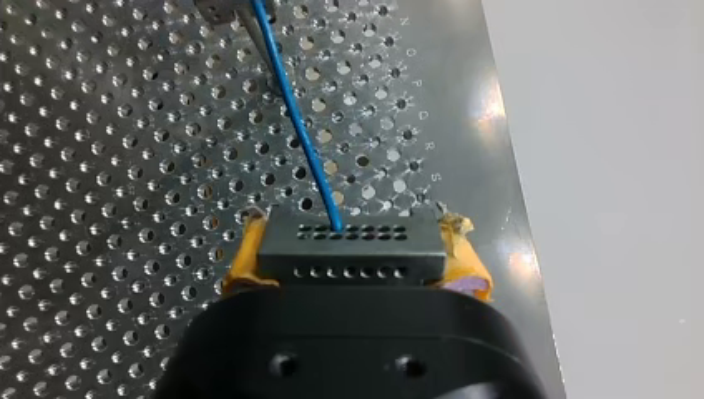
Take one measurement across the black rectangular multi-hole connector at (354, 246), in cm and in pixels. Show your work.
Physical span ≈ 4.1 cm
Edges: (261, 245), (444, 247)
Span in the image = √((444 − 261)² + (247 − 245)²) = 183 px
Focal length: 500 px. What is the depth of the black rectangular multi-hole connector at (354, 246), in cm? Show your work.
Distance from the camera = focal length × physical span ÷ span in the image = 500 × 4.1 ÷ 183 = 11.2 cm
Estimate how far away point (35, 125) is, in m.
0.320
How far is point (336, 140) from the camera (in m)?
0.321
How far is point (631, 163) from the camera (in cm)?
32.3
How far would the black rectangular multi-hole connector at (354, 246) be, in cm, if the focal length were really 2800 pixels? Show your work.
Distance from the camera = focal length × physical span ÷ span in the image = 2800 × 4.1 ÷ 183 = 62.7 cm
